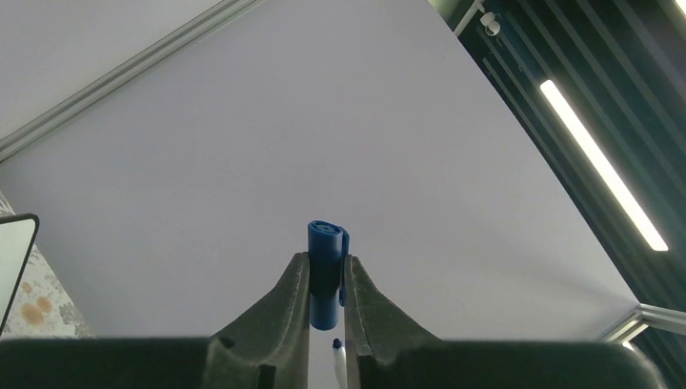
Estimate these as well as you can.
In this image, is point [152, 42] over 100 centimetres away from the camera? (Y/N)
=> N
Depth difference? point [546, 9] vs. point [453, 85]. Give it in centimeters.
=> 186.9 centimetres
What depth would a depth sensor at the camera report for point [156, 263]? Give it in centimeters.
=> 82.7 centimetres
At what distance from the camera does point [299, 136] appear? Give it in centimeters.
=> 87.4 centimetres
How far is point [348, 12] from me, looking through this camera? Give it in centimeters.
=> 90.4 centimetres
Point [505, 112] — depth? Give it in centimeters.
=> 90.9 centimetres
